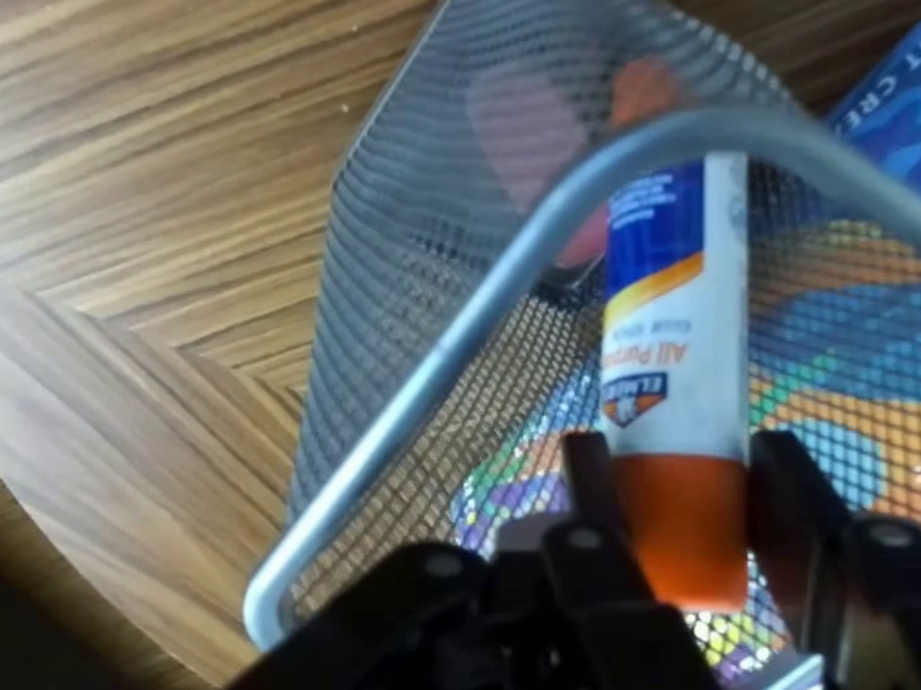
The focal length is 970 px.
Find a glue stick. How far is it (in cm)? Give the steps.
Pixel: (664, 349)
Endpoints: (600, 382), (747, 383)
Size in the image = sqrt((747 - 600)^2 + (383 - 382)^2) = 147 px
True size: about 2.6 cm
Distance from the camera = focal length * true size / size in the image = 970 * 2.6 / 147 = 17.2 cm
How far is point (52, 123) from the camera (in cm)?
20.7
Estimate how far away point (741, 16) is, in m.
0.197
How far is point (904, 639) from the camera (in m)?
0.098
